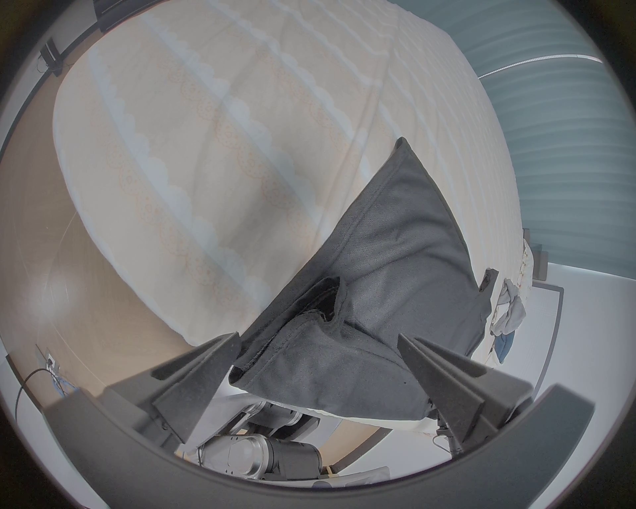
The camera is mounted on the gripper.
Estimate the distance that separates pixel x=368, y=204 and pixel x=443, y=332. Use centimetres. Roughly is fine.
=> 27
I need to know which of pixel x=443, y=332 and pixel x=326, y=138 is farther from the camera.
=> pixel x=443, y=332
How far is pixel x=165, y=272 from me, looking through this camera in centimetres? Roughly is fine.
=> 10
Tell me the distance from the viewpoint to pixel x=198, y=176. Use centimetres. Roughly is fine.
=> 10
